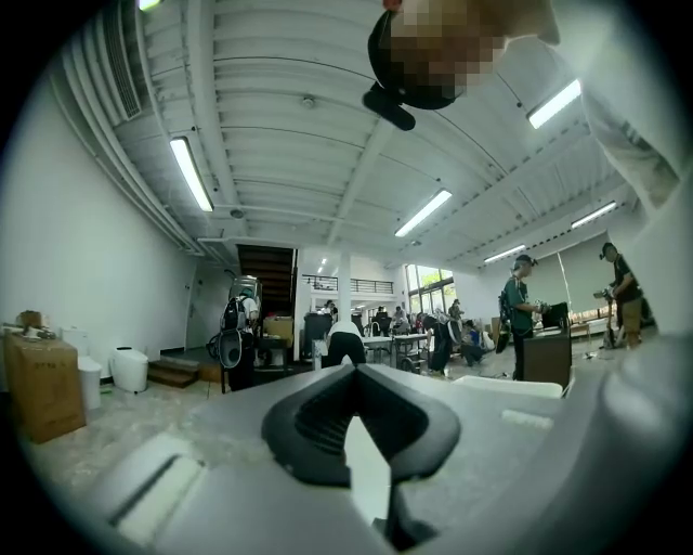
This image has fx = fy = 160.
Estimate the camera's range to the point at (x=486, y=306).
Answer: About 446.9 centimetres
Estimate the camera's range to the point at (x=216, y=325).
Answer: About 346.0 centimetres
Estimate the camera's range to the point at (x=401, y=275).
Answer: About 541.5 centimetres
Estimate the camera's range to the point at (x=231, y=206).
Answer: About 185.2 centimetres
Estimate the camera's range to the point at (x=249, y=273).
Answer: About 350.0 centimetres
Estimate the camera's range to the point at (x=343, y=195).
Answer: About 216.4 centimetres
